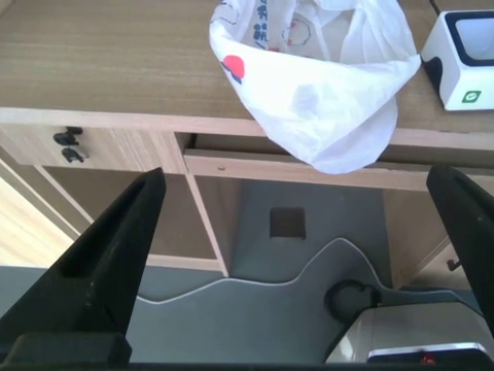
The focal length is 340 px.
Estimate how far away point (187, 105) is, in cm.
43.4
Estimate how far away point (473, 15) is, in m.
0.42
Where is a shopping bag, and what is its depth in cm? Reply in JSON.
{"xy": [308, 60], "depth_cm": 31.9}
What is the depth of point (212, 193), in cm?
73.3
